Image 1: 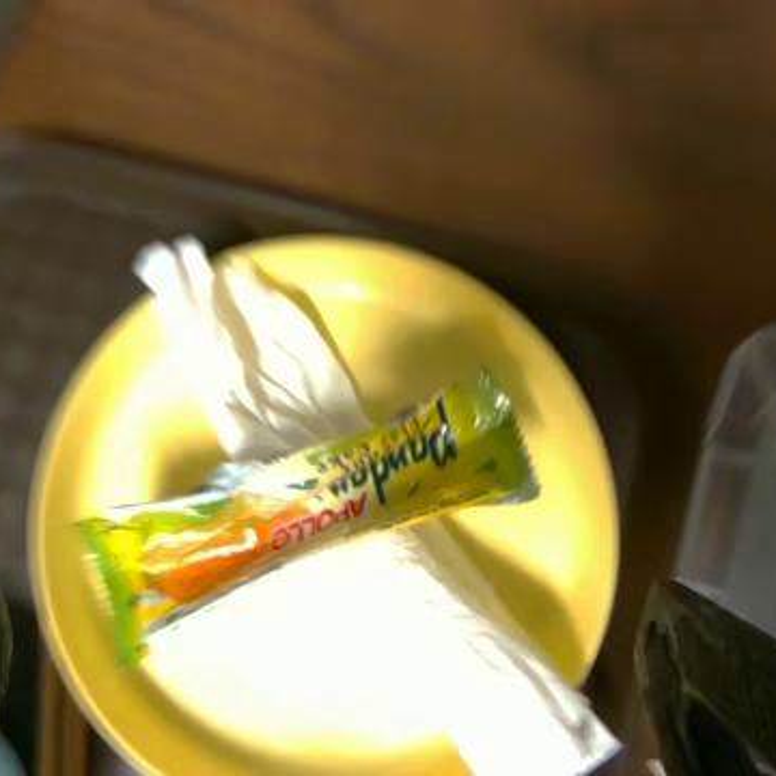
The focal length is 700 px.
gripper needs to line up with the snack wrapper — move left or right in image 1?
left
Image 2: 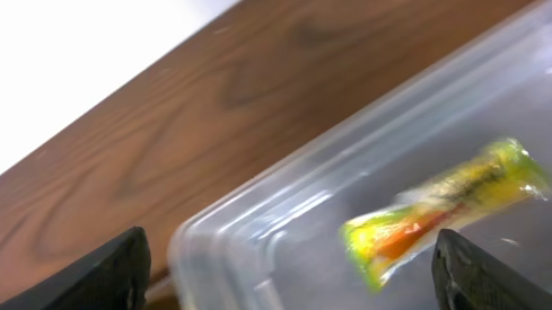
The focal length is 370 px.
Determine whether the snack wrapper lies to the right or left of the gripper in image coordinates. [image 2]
right
